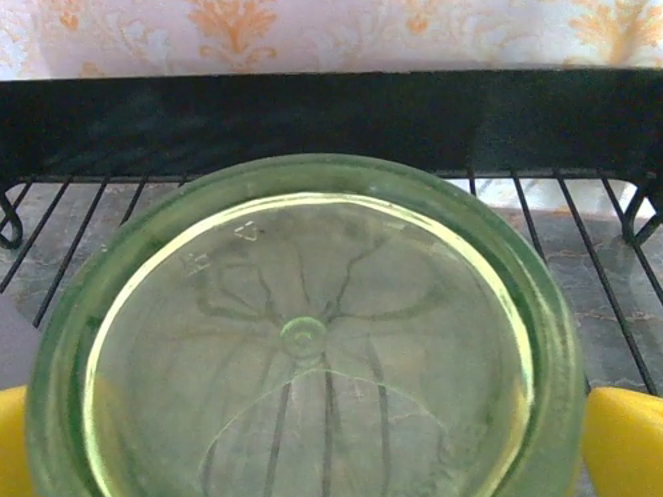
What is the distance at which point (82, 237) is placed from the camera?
8.24 inches

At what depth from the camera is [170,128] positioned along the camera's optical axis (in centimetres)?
20.7

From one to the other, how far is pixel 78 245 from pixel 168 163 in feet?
0.161

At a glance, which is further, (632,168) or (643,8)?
(632,168)

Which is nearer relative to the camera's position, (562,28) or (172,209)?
(172,209)

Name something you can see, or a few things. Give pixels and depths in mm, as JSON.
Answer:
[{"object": "light green cup", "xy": [308, 355], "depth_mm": 76}]

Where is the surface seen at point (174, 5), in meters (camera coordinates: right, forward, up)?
(-0.062, 0.196, 0.095)

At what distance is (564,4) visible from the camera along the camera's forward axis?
0.174 metres

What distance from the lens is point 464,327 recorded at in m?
0.076

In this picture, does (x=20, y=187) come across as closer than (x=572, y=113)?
No

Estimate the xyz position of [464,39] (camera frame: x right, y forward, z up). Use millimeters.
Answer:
(49, 188, 77)

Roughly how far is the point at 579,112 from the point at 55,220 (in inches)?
8.43

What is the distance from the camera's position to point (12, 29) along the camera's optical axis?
0.705ft

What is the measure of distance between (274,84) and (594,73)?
116 millimetres

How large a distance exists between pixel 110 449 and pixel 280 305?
0.099 ft

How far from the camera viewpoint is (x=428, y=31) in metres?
0.189

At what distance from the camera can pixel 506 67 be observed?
0.635 ft

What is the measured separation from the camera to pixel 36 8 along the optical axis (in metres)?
0.206
